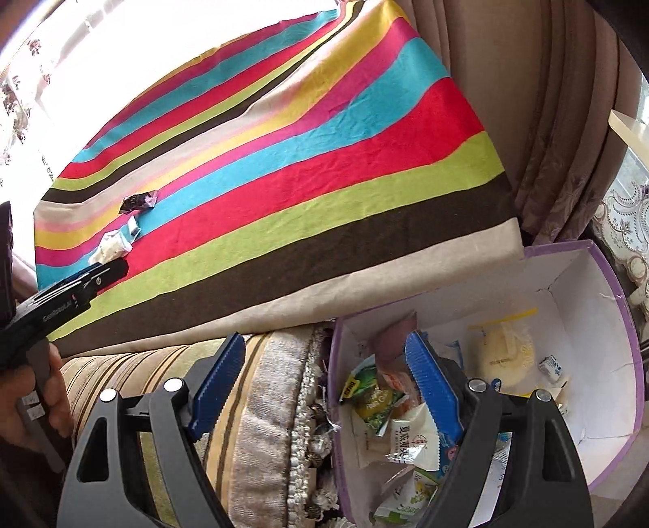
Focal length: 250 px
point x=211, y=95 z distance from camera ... 42.6 centimetres
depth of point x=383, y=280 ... 17.0 centimetres
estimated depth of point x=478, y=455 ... 4.1 centimetres
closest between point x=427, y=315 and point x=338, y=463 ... Point x=338, y=463
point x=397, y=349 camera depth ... 22.7 centimetres
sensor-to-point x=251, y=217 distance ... 23.6 centimetres
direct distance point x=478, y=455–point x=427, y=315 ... 21.3 centimetres
